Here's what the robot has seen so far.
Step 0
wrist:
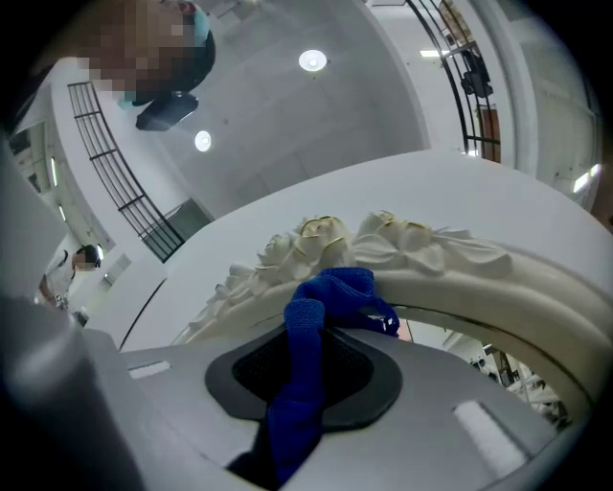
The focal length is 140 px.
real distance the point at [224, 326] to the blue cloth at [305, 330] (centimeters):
10.7
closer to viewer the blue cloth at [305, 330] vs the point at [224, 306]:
blue cloth at [305, 330]
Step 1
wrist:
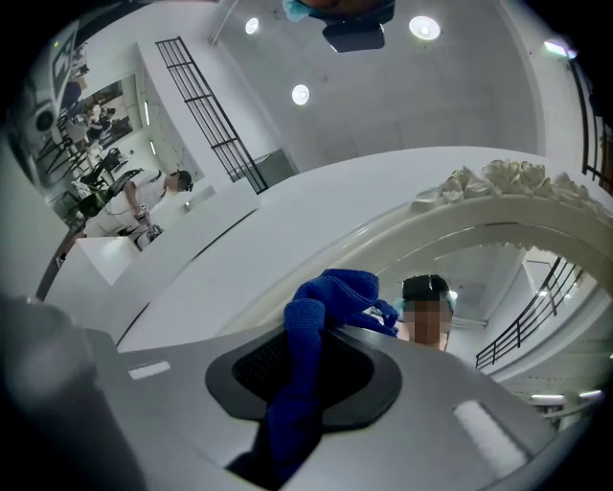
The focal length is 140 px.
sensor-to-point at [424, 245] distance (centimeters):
12.0
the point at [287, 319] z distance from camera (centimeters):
9.2
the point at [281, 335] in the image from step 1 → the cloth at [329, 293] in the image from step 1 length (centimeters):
4.4
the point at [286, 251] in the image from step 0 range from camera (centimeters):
13.8
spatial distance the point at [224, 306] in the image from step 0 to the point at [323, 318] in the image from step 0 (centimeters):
11.4
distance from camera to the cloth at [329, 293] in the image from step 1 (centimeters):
10.1
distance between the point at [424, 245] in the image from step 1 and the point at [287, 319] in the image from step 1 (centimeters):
14.3
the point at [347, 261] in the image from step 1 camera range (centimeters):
12.6
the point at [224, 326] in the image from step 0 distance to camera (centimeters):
13.6
